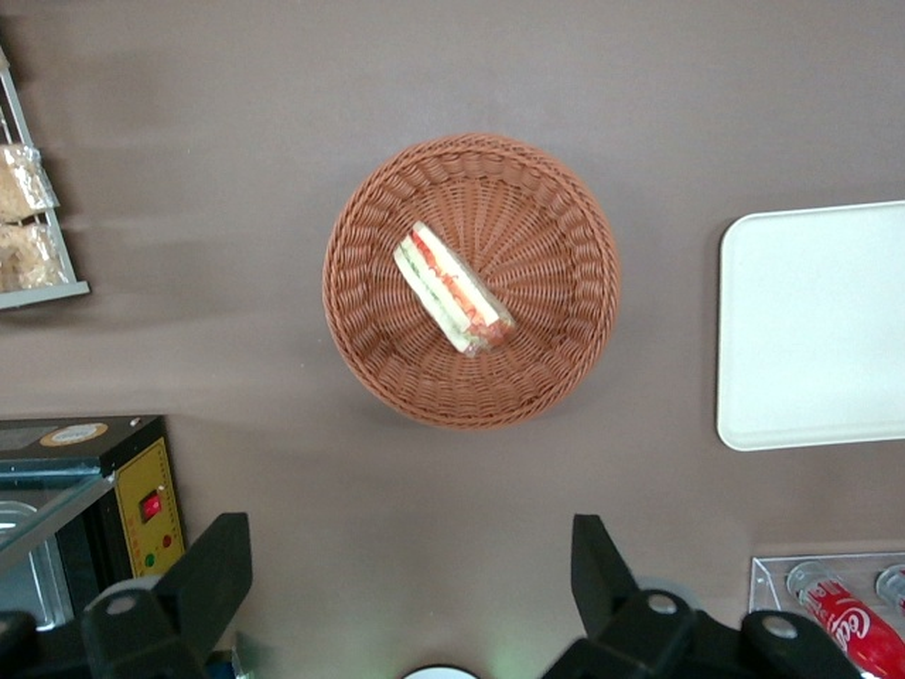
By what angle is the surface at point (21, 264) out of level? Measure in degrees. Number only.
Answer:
15
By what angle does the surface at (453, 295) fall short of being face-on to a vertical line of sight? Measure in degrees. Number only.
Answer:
36
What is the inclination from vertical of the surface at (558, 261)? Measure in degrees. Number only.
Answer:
88
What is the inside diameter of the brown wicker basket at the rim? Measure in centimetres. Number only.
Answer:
27.3
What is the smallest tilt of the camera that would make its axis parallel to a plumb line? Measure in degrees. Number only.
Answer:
13
